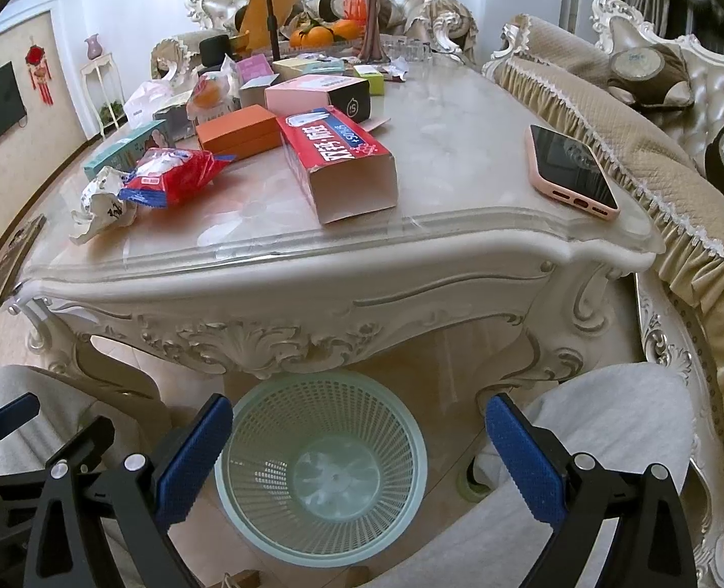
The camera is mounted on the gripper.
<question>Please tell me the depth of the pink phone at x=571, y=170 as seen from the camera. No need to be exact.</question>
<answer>About 19 centimetres</answer>
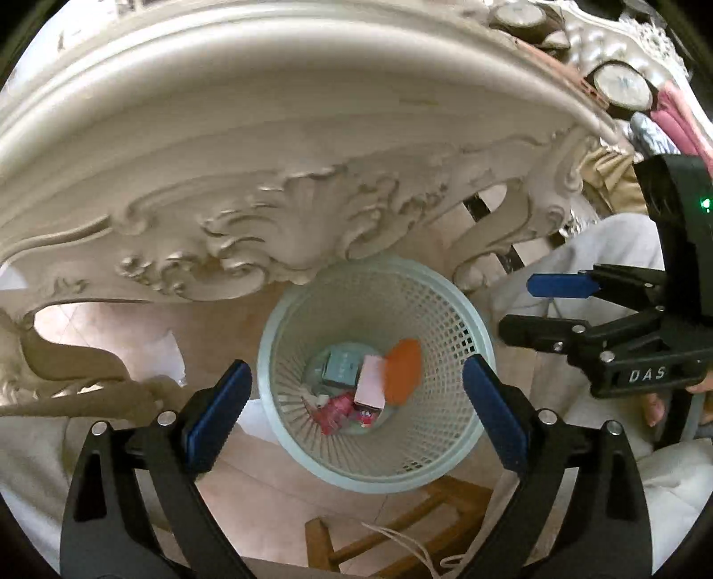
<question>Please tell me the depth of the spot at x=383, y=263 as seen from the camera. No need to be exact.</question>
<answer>About 31 centimetres</answer>
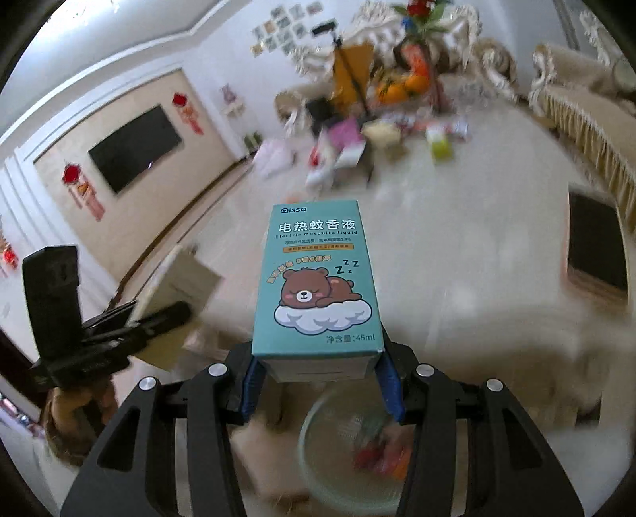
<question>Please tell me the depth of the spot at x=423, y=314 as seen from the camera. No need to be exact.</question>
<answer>About 17 centimetres</answer>
